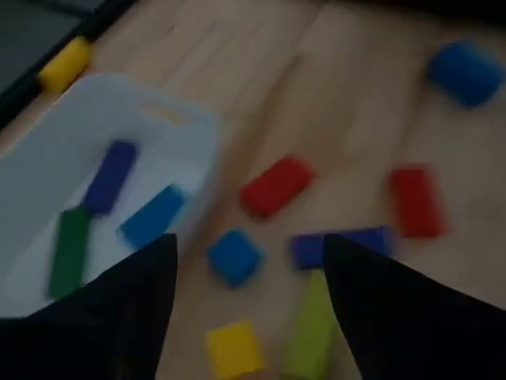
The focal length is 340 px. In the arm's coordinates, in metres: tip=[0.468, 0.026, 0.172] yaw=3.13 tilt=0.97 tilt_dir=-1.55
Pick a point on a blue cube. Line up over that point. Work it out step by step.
Blue cube: at (233, 257)
Going straight down, the gripper lands at: (252, 342)
Offset right in the image ~ -0.011 m
Offset up in the image ~ 0.059 m
Image right, in the arm's axes = (cos(yaw), sin(yaw)) = (cos(3.13), sin(3.13)) = (-1.000, 0.012)
Image up, in the arm's axes = (-sin(yaw), cos(yaw)) = (-0.012, -1.000)
Move = offset right * image right + offset up * image up = -0.011 * (-1.000, 0.012) + 0.059 * (-0.012, -1.000) = (0.010, -0.059) m
Target = tip + move = (0.468, 0.026) + (0.010, -0.059) = (0.478, -0.033) m
Length of the move = sqrt(0.010**2 + (-0.059)**2) = 0.060 m
Already lined up (within 0.02 m)? 0.060 >= 0.02, so no
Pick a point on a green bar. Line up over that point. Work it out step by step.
Green bar: at (71, 251)
Going straight down, the gripper lands at: (252, 342)
Offset right in the image ~ -0.142 m
Offset up in the image ~ 0.073 m
Image right, in the arm's axes = (cos(yaw), sin(yaw)) = (cos(3.13), sin(3.13)) = (-1.000, 0.012)
Image up, in the arm's axes = (-sin(yaw), cos(yaw)) = (-0.012, -1.000)
Move = offset right * image right + offset up * image up = -0.142 * (-1.000, 0.012) + 0.073 * (-0.012, -1.000) = (0.141, -0.075) m
Target = tip + move = (0.468, 0.026) + (0.141, -0.075) = (0.609, -0.049) m
Length of the move = sqrt(0.141**2 + (-0.075)**2) = 0.160 m
Already lined up (within 0.02 m)? 0.160 >= 0.02, so no
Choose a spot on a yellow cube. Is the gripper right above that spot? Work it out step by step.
Yellow cube: at (233, 345)
Going straight down, the gripper lands at: (252, 342)
Offset right in the image ~ -0.013 m
Offset up in the image ~ -0.001 m
Image right, in the arm's axes = (cos(yaw), sin(yaw)) = (cos(3.13), sin(3.13)) = (-1.000, 0.012)
Image up, in the arm's axes = (-sin(yaw), cos(yaw)) = (-0.012, -1.000)
Move = offset right * image right + offset up * image up = -0.013 * (-1.000, 0.012) + (-0.001) * (-0.012, -1.000) = (0.013, 0.001) m
Target = tip + move = (0.468, 0.026) + (0.013, 0.001) = (0.481, 0.027) m
Length of the move = sqrt(0.013**2 + 0.001**2) = 0.013 m
Lined up (within 0.02 m)? 0.013 < 0.02, so yes
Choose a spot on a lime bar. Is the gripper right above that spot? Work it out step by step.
Lime bar: at (310, 321)
Going straight down, the gripper lands at: (252, 342)
Offset right in the image ~ 0.040 m
Offset up in the image ~ 0.015 m
Image right, in the arm's axes = (cos(yaw), sin(yaw)) = (cos(3.13), sin(3.13)) = (-1.000, 0.012)
Image up, in the arm's axes = (-sin(yaw), cos(yaw)) = (-0.012, -1.000)
Move = offset right * image right + offset up * image up = 0.040 * (-1.000, 0.012) + 0.015 * (-0.012, -1.000) = (-0.040, -0.015) m
Target = tip + move = (0.468, 0.026) + (-0.040, -0.015) = (0.428, 0.011) m
Length of the move = sqrt((-0.040)**2 + (-0.015)**2) = 0.043 m
Lined up (within 0.02 m)? 0.043 >= 0.02, so no
